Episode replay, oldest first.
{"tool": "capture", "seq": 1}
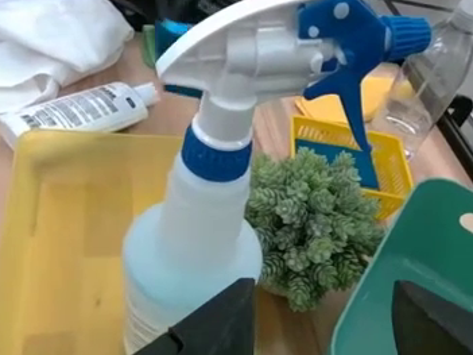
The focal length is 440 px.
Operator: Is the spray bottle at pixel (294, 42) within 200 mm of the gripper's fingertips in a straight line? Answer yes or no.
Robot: yes
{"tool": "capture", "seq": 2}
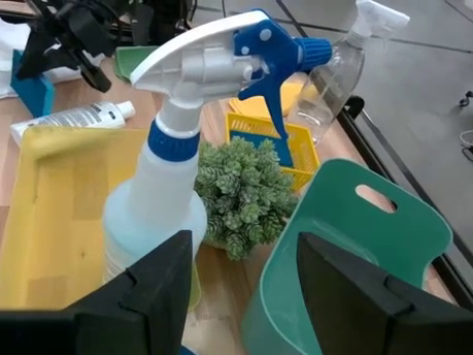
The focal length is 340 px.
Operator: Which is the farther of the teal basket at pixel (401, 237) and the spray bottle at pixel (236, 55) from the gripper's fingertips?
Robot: the teal basket
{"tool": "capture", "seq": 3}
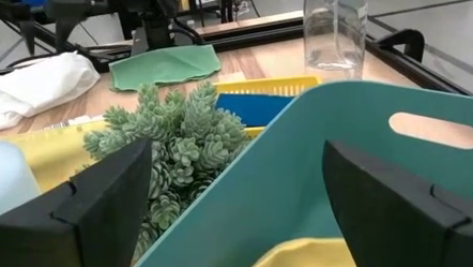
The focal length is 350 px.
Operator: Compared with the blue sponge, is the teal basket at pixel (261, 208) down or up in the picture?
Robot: down
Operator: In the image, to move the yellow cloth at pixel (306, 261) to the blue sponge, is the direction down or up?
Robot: up
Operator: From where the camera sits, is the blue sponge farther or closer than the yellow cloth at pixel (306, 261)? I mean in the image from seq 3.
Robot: farther
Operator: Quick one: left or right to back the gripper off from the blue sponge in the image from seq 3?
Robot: left
